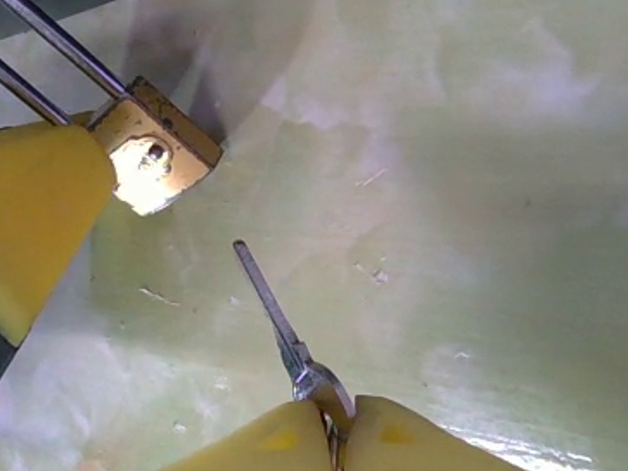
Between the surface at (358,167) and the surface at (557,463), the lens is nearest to the surface at (557,463).
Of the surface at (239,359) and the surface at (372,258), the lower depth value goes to the surface at (372,258).
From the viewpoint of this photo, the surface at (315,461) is 0.076 meters away.
